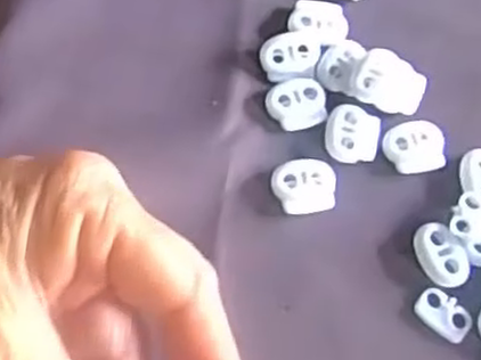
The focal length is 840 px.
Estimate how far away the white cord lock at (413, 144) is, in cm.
30.5
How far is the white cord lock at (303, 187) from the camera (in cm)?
29.6
